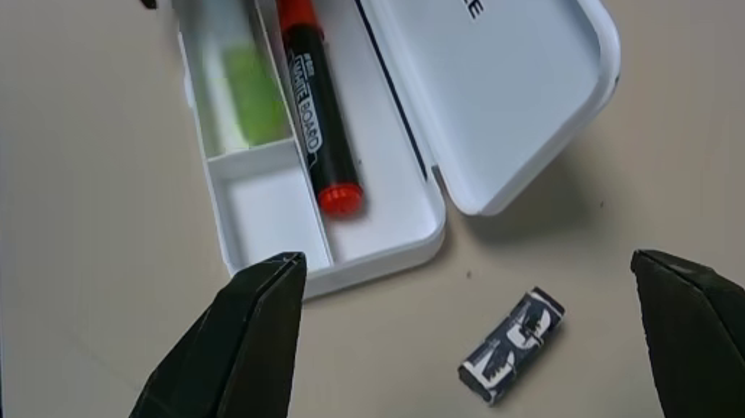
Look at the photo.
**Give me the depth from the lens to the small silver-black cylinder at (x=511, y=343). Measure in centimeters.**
20.1 centimeters

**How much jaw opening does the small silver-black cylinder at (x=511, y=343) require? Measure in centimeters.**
1.6 centimeters

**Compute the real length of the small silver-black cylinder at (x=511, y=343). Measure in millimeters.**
44 millimeters

